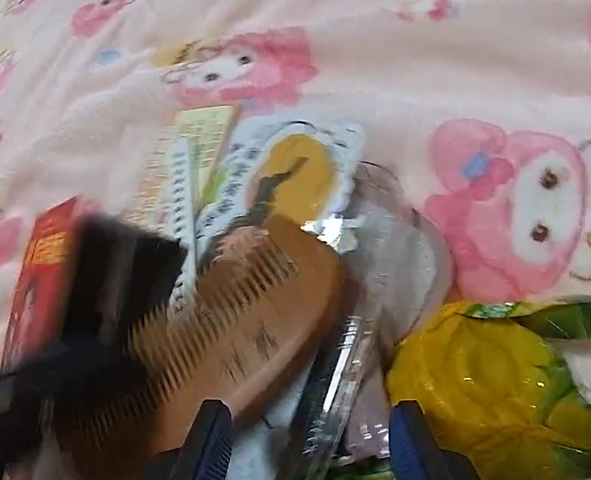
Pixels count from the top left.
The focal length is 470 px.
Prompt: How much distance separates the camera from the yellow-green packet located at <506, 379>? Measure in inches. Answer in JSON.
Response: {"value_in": 4.6}

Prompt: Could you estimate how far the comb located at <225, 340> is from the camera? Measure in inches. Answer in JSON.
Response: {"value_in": 5.6}

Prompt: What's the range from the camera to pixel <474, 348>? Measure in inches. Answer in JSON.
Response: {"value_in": 4.9}

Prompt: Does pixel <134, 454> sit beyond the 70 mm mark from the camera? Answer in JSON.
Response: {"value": true}

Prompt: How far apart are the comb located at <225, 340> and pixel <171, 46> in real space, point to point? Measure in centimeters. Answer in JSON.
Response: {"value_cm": 19.5}

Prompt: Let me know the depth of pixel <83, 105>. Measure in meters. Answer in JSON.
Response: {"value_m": 0.257}

